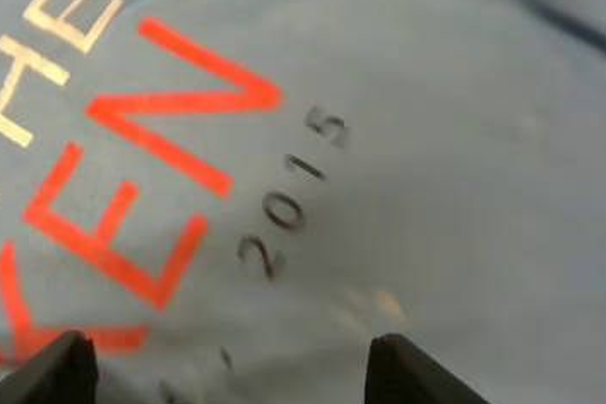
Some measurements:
In the direction the fingers point, how far is the red lettering seen at [91, 247] ahead of the jaws in inches?
Answer: 3.2 inches
what sideways move puts the gripper in line with the red lettering seen at [91, 247] in inches?
Answer: left 1.8 inches
What's the hand-relative offset to the T-shirt seen at [221, 108] in inches?
Answer: left 0.1 inches, then up 0.3 inches, then forward 4.3 inches
